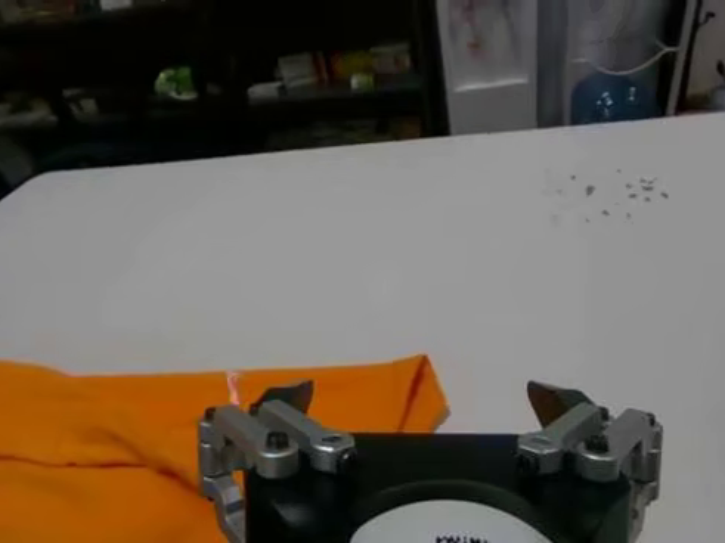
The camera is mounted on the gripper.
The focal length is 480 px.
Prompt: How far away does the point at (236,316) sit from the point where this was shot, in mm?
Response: 460 millimetres

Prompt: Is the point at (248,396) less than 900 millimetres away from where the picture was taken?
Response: yep

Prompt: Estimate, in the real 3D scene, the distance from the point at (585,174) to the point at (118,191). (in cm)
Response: 63.7 centimetres

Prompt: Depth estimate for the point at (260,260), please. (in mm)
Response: 520 millimetres

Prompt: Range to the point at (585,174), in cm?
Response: 50.5 centimetres

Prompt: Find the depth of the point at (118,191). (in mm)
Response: 731 millimetres

